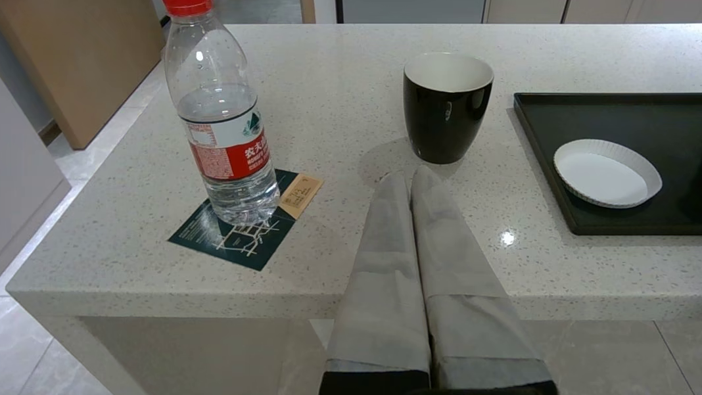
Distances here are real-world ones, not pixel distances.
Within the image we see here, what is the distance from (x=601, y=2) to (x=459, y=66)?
6.118 ft

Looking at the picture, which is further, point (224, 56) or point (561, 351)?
point (561, 351)

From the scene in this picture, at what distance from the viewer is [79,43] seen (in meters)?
2.109

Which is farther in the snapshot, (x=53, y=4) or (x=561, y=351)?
(x=53, y=4)

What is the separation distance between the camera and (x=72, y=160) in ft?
6.835

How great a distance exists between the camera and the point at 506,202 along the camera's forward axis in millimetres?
430

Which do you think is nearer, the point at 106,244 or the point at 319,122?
the point at 106,244

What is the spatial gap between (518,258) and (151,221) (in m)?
0.352

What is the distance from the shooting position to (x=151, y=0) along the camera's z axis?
2.822 m

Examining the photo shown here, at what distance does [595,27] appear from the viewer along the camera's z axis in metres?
0.775

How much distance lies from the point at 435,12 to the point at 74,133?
1762mm

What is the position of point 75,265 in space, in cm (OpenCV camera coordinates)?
(-25.1, 6.2, 39.7)

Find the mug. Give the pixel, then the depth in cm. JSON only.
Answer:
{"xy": [447, 105], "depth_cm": 41.5}

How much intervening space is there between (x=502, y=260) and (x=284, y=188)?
9.00 inches

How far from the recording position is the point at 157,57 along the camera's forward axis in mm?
2841

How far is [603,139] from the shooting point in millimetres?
499

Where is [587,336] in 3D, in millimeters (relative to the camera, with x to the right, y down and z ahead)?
(693, 407, 1200)

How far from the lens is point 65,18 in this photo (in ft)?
6.596
